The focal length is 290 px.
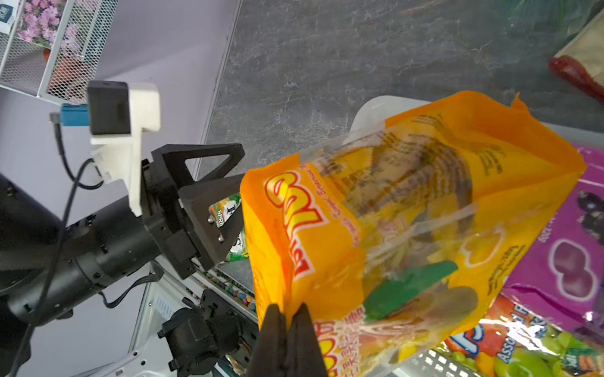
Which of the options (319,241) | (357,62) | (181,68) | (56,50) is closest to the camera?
(319,241)

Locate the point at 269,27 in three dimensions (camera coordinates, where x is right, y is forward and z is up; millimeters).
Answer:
(-71, 590, 324)

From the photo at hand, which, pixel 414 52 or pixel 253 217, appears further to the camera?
pixel 414 52

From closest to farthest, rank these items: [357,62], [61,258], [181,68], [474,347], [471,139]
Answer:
1. [471,139]
2. [61,258]
3. [474,347]
4. [357,62]
5. [181,68]

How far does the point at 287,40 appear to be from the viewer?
1.843ft

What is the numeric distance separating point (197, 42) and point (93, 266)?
62.7 cm

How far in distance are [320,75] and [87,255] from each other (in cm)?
43.5

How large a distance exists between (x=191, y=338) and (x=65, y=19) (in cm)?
46.6

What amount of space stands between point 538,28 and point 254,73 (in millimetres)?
462

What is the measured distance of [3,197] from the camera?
15.5cm

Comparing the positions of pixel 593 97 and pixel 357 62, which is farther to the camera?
pixel 357 62

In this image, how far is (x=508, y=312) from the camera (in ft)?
0.98

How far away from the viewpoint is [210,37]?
705 mm

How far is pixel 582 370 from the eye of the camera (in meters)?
0.28

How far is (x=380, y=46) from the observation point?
46.5 cm

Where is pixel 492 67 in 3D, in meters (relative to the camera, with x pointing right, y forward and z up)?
(0.248, 0.387, 0.150)

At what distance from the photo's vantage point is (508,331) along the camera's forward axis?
0.30 m

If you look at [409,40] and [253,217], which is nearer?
[253,217]

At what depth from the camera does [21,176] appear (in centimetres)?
48.9

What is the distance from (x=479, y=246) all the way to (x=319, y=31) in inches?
19.54

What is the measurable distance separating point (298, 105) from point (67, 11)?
0.37 m

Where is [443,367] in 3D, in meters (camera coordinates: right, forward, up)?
(0.143, 0.327, -0.169)

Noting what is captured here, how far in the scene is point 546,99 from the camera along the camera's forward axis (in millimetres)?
358
